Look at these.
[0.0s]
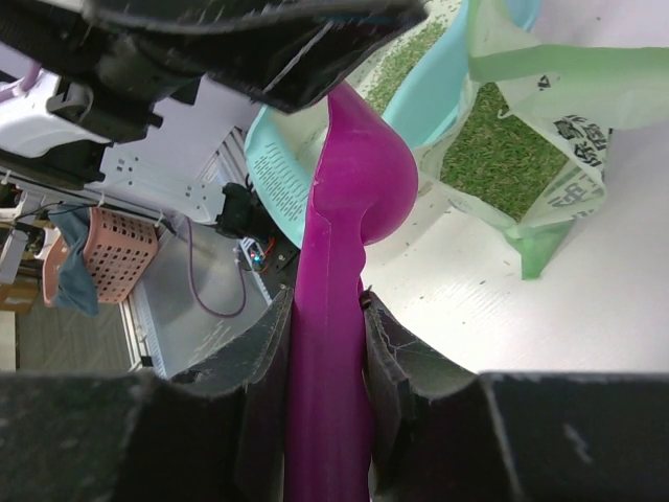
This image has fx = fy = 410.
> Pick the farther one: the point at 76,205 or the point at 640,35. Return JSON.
{"value": "point at 76,205"}
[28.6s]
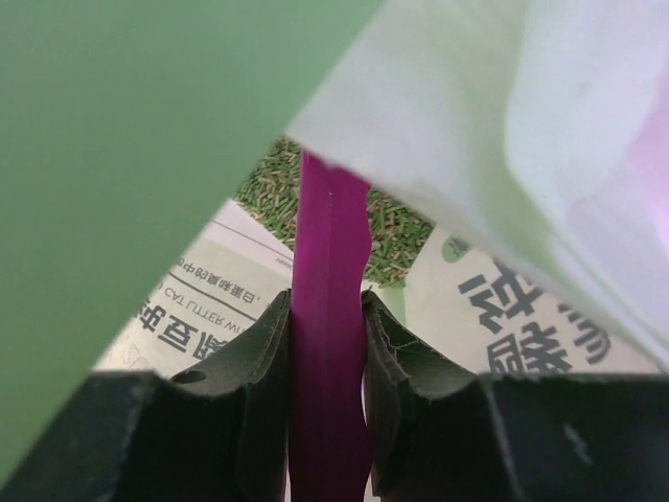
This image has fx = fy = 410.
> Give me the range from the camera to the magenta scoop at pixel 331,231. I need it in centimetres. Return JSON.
{"value_cm": 12.8}
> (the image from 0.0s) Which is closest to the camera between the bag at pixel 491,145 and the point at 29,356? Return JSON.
{"value": "bag at pixel 491,145"}
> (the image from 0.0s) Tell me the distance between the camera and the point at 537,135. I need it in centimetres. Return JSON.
{"value_cm": 43.1}
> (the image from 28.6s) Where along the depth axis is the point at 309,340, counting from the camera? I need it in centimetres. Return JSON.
{"value_cm": 11.3}
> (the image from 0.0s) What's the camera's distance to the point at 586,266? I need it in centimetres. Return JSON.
{"value_cm": 45.2}
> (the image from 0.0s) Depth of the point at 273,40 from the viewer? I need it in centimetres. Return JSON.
{"value_cm": 17.3}
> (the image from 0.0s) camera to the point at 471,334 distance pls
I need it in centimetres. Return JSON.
{"value_cm": 51.6}
